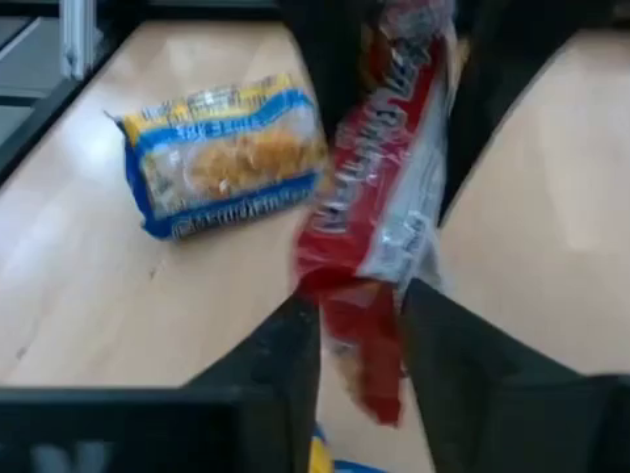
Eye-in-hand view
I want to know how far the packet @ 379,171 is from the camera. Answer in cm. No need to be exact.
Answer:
Approximately 11 cm.
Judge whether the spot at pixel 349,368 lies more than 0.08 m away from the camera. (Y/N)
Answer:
Y
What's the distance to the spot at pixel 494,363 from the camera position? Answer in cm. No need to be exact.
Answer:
Estimated at 7 cm.
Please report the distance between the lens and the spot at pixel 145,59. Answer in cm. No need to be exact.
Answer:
Its depth is about 40 cm.
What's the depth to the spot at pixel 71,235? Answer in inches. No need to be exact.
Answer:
About 11 in.
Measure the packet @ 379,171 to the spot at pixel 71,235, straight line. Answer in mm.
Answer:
Close to 235 mm.
